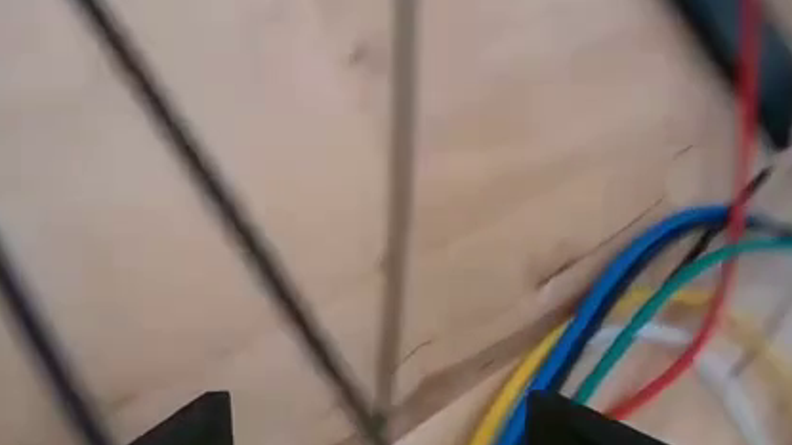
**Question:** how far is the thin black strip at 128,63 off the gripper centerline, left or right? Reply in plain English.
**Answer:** The lateral offset of the thin black strip at 128,63 from the gripper fingertips is 5.6 cm left.

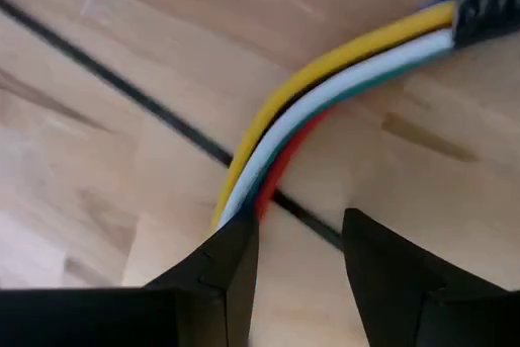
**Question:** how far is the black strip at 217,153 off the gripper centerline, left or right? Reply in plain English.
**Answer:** The lateral offset of the black strip at 217,153 from the gripper fingertips is 3.0 cm left.

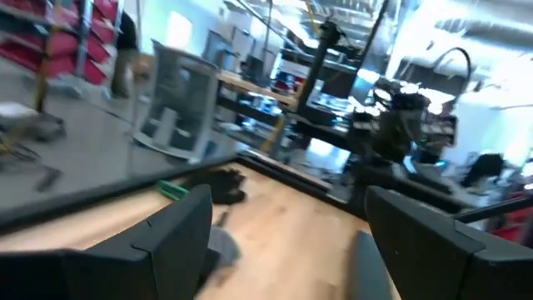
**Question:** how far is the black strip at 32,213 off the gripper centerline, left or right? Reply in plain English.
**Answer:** The lateral offset of the black strip at 32,213 from the gripper fingertips is 30.7 cm left.

